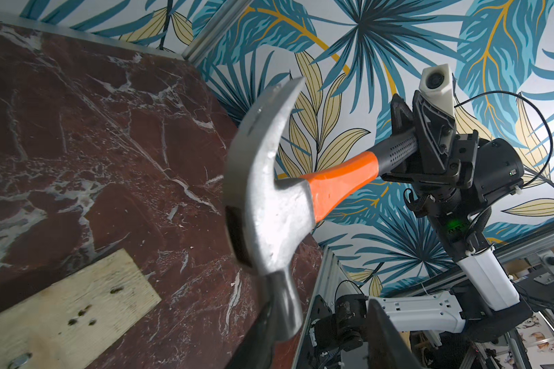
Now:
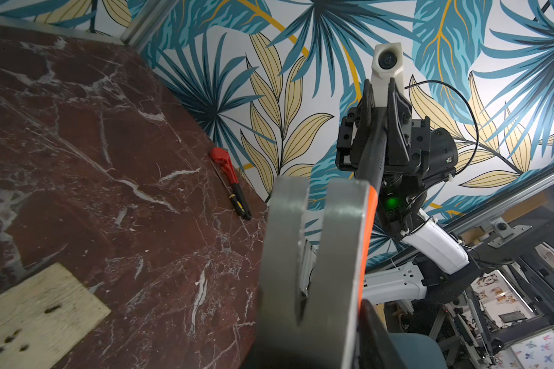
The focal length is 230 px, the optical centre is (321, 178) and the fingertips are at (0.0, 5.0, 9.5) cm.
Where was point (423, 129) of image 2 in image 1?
[469, 142]
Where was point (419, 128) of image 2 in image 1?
[465, 141]
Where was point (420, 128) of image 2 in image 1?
[465, 141]
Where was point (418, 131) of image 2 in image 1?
[462, 143]
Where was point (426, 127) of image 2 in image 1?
[473, 140]
